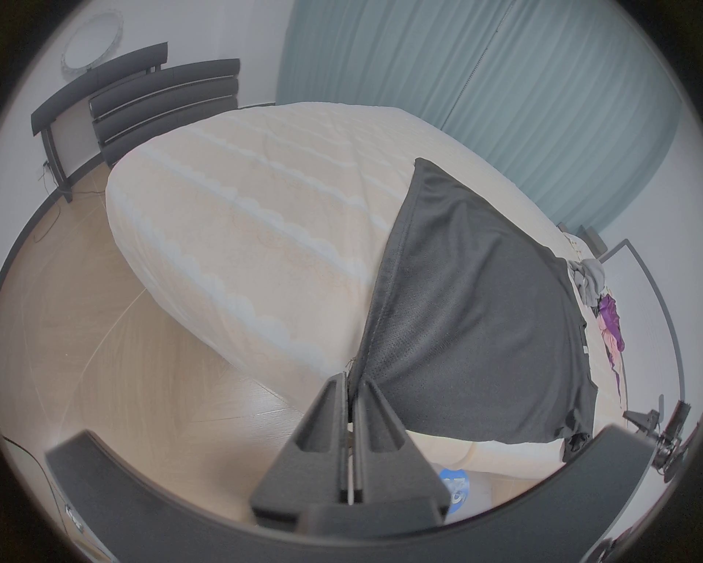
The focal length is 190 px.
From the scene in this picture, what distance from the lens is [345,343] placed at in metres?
0.125

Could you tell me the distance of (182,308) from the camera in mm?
122

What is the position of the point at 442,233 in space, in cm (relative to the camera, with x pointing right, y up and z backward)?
(10.9, 5.6, -20.9)

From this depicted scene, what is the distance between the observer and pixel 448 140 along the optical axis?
752 millimetres

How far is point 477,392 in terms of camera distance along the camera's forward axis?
0.128 meters

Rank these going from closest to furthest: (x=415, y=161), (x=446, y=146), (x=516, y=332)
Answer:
1. (x=516, y=332)
2. (x=415, y=161)
3. (x=446, y=146)

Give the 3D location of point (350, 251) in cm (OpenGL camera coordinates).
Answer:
(0.0, 2.5, -16.2)

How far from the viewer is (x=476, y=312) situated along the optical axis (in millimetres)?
169

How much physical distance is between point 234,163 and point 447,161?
0.535m

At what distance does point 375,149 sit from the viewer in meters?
0.310

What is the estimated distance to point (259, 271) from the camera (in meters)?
0.132

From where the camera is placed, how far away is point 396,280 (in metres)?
0.156

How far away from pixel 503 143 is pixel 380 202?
1.601m

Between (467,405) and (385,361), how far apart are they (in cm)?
8.5

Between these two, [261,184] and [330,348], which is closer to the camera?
[330,348]

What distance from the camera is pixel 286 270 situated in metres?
0.138

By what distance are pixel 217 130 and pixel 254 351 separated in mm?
337

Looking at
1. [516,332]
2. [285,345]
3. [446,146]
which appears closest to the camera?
[285,345]

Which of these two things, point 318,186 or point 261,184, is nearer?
point 261,184

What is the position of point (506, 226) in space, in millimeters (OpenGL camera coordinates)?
(308, 108, -301)

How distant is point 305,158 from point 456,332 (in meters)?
0.268

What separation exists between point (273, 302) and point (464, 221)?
10.39 inches

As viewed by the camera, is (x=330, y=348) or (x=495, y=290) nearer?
(x=330, y=348)
